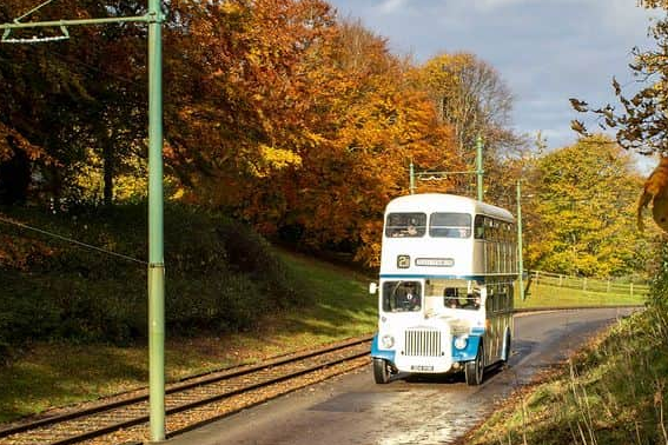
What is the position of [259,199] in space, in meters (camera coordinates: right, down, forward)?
(-3.82, -1.17, 45.33)

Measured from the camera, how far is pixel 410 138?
45.5m

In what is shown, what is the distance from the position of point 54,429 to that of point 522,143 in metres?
57.3

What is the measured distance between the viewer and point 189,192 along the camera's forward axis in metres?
40.3

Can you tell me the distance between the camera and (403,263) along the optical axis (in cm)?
1984

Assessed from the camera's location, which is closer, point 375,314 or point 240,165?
point 240,165

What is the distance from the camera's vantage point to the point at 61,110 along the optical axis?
25.7m

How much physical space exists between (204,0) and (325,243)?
87.9 feet

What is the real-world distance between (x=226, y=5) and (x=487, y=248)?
10.8 m

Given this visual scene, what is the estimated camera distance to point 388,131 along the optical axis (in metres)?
43.9

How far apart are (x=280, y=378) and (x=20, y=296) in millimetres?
6581

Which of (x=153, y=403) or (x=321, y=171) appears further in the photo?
(x=321, y=171)

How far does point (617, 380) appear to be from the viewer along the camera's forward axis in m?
11.8

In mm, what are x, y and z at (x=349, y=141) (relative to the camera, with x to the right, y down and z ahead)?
(827, -4033, 43172)

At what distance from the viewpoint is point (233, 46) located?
2617 cm

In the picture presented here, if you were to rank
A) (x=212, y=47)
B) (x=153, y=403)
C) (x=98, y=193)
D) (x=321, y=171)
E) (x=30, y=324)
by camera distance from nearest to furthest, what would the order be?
(x=153, y=403) < (x=30, y=324) < (x=212, y=47) < (x=98, y=193) < (x=321, y=171)

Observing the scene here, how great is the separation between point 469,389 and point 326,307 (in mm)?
17428

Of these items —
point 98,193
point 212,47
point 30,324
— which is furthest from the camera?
point 98,193

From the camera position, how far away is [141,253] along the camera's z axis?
26941 millimetres

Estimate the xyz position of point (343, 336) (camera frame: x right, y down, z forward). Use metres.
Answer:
(0.36, 4.06, 30.17)

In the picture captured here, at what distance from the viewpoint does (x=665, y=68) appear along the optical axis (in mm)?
9764

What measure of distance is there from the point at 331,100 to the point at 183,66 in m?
16.5
